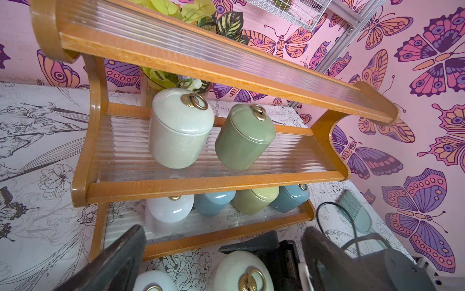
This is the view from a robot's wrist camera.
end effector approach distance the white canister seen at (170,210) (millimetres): 114
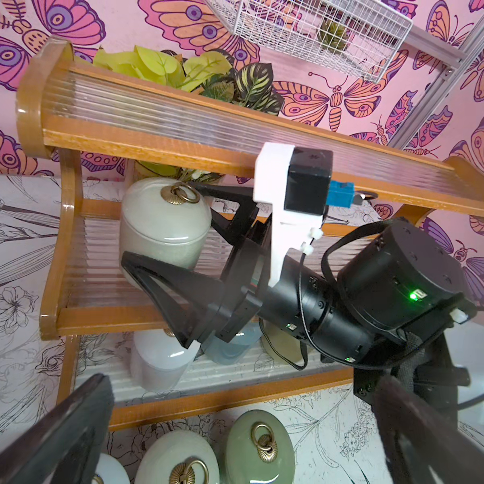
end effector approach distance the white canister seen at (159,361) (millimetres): 133
